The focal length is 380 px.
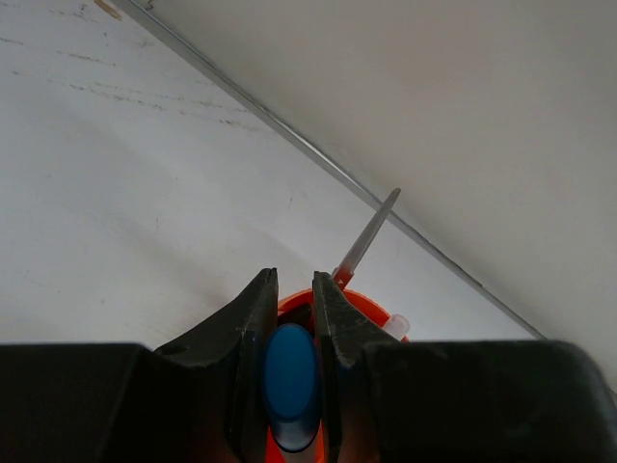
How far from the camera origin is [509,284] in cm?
51.5

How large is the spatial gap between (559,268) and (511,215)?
11.0cm

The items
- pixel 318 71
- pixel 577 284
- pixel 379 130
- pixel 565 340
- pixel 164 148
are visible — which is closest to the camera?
pixel 164 148

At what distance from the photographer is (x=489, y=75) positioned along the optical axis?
312 millimetres

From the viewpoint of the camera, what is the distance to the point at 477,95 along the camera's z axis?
328mm

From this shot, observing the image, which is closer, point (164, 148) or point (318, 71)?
point (164, 148)

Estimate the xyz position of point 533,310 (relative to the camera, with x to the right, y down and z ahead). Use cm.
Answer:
(32.2, 10.6, 54.1)

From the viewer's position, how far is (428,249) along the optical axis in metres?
0.47

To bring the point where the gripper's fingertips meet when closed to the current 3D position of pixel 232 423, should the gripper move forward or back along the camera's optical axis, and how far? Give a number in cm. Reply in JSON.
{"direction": "back", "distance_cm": 8.8}

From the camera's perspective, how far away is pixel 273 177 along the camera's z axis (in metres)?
0.38

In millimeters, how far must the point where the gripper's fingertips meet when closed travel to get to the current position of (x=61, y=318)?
179

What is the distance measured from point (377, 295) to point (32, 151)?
32.1 cm

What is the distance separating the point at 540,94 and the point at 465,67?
6.6 centimetres

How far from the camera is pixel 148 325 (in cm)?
26.4

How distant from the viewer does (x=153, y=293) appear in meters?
0.27

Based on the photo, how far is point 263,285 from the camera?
0.12 m

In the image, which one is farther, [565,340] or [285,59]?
[565,340]

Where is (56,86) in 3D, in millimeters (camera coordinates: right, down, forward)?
(-196, -116, 287)

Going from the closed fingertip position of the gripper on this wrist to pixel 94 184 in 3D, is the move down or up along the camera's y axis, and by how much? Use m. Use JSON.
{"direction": "up", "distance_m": 0.055}

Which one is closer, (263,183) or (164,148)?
(164,148)

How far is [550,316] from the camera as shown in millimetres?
539

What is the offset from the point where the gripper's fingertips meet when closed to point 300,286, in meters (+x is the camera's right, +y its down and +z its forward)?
(-0.004, 0.030, 0.198)

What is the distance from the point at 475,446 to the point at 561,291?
56.3cm

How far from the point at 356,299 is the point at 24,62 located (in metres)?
0.30

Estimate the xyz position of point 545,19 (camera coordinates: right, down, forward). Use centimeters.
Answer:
(16.9, -15.6, 26.9)

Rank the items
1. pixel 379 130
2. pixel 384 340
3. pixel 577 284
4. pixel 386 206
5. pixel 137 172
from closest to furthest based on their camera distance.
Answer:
pixel 384 340 → pixel 386 206 → pixel 137 172 → pixel 379 130 → pixel 577 284

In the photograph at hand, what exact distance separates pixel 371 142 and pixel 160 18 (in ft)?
0.81
